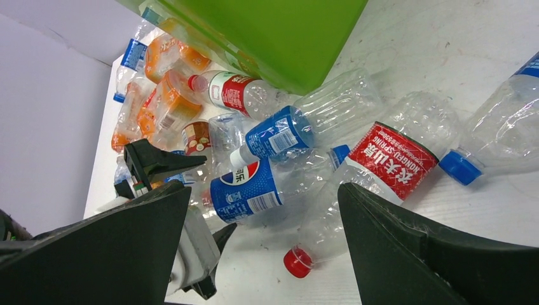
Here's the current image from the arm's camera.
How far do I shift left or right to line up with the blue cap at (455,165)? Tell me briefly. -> Something like 16.9 centimetres to the right.
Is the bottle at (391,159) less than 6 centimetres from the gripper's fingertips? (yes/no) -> no
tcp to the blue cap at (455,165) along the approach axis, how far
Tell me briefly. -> About 6.4 centimetres along the axis.
